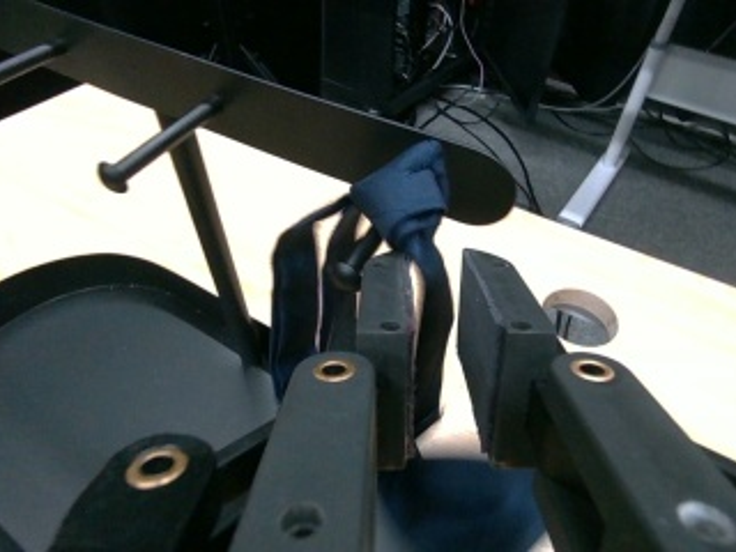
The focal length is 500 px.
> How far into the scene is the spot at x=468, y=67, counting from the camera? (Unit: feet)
5.8 feet
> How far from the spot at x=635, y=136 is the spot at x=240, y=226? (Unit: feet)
5.4 feet
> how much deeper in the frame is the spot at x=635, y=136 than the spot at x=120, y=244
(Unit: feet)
4.1 feet
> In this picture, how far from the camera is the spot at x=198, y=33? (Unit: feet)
4.4 feet
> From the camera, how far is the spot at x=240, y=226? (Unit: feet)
1.3 feet
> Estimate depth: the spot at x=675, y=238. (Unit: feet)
4.2 feet
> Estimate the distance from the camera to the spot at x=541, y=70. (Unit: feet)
4.3 feet
